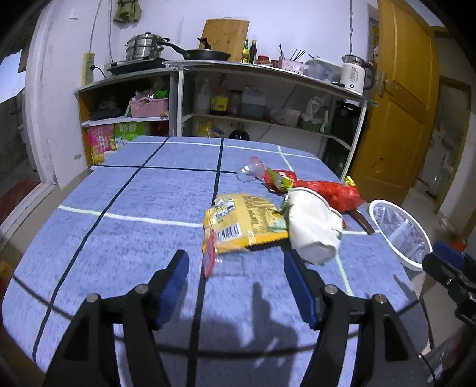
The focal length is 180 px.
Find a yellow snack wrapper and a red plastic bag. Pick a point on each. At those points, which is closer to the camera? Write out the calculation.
Yellow snack wrapper: at (242, 221), depth ≈ 19.9 cm
Red plastic bag: at (342, 198), depth ≈ 26.7 cm
Comparison: 19.9 < 26.7
Closer: yellow snack wrapper
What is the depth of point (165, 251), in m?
0.19
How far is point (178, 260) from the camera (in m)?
0.10
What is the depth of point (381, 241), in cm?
23.5
